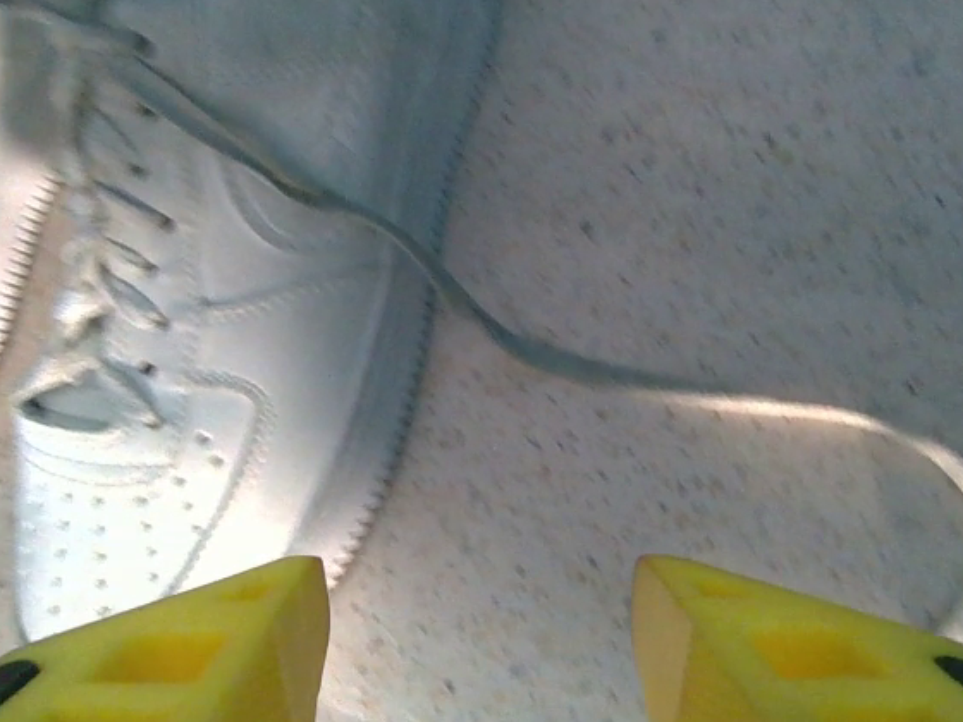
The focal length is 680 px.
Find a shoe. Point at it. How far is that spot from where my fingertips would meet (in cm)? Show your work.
Where the fingertips would meet: at (478, 590), depth ~ 9.3 cm
Shoe: at (212, 415), depth ~ 17.7 cm
Ahead = object depth - fingertip depth = 17.7 - 9.3 = 8.4 cm
Right of the fingertips ~ -6.9 cm
Down from the fingertips ~ -1.5 cm
Distance = sqrt(ahead**2 + right**2 + down**2) = sqrt(8.4**2 + (-6.9)**2 + (-1.5)**2) = 11.0 cm
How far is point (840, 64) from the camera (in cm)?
19.7
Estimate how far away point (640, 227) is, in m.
0.206
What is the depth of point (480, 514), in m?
0.205
